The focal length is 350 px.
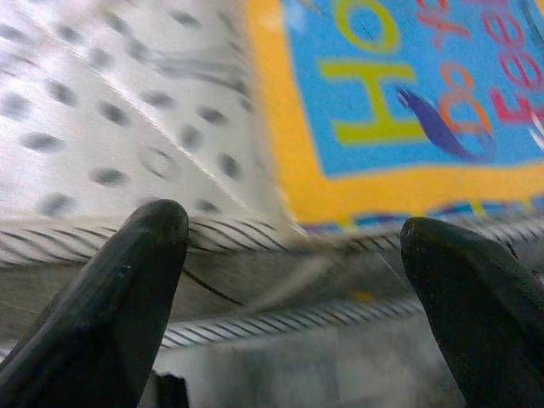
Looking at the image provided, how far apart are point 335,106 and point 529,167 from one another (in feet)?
0.296

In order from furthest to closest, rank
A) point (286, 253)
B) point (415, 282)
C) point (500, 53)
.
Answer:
point (500, 53), point (286, 253), point (415, 282)

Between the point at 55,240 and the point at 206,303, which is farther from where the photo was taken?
the point at 206,303

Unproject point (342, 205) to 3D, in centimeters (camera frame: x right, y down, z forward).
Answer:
(2.3, 0.1, 11.8)

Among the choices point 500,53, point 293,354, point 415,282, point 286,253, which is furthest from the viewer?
point 293,354

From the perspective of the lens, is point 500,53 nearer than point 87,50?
No

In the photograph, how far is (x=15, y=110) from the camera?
0.349 feet

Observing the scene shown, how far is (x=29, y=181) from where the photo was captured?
0.332ft

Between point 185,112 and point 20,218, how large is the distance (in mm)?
59

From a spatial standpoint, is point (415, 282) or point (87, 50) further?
point (87, 50)

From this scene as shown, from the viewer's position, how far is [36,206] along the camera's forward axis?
99mm

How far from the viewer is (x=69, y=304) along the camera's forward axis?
0.058 m

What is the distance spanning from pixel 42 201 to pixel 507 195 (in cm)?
16.5

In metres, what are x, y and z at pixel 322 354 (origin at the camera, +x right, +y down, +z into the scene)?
(0.076, 0.236, 0.539)

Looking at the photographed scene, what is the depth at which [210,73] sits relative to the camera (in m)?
0.125

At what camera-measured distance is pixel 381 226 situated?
11.9 centimetres

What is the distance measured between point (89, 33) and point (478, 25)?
0.553 ft

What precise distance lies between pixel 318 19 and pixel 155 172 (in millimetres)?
87

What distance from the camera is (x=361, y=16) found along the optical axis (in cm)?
14.2

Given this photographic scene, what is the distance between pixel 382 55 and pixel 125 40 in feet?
0.321

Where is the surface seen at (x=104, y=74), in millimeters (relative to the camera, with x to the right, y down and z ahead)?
(-58, -44, 117)

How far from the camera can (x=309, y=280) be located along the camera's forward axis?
126mm

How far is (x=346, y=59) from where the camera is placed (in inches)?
5.24
